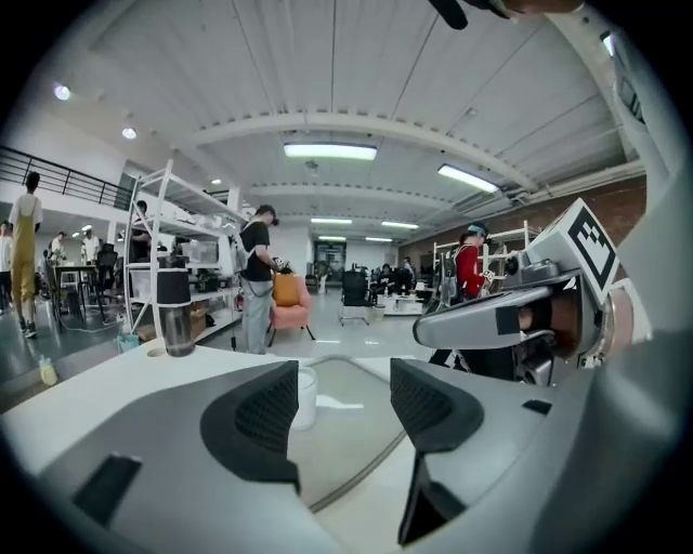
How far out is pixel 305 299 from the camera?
228.7cm

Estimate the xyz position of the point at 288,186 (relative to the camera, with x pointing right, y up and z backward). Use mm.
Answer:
(-1287, 2125, -3349)

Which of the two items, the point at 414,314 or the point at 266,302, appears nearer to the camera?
the point at 266,302

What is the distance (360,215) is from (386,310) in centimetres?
321.2

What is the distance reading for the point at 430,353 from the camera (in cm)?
189.3

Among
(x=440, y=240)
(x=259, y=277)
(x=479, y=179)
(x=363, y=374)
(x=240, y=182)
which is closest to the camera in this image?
(x=363, y=374)

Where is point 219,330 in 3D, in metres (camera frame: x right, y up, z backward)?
(-1.965, -0.800, -2.143)

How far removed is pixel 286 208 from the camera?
15.267 feet

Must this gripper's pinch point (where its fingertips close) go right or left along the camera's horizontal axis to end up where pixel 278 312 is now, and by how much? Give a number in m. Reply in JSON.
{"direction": "left", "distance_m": 0.828}

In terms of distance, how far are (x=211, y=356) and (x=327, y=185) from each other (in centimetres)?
385.2

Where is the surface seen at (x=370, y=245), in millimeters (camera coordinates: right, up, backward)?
(831, 1115, -5194)

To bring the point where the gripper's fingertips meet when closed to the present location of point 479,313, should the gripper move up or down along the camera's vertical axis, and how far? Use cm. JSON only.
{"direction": "up", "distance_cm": 3.0}

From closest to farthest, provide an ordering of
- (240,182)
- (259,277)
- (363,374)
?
1. (363,374)
2. (259,277)
3. (240,182)

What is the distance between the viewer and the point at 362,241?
5177 mm

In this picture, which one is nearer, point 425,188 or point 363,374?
point 363,374

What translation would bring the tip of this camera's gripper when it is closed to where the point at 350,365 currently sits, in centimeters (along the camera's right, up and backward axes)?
(0.5, -15.6, -26.4)

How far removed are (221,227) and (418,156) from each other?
3.23 meters

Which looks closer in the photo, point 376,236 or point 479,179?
point 479,179

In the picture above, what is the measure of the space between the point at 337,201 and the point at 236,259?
137.82 inches

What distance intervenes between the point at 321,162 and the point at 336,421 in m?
3.35

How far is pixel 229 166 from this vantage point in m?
2.34

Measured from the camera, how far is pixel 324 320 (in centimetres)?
314.0

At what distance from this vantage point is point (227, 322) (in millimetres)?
2165

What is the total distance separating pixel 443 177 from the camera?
2.66 metres

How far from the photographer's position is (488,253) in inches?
115.88

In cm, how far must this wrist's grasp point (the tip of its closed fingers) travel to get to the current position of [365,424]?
19.4

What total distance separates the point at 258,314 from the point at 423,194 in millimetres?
4136
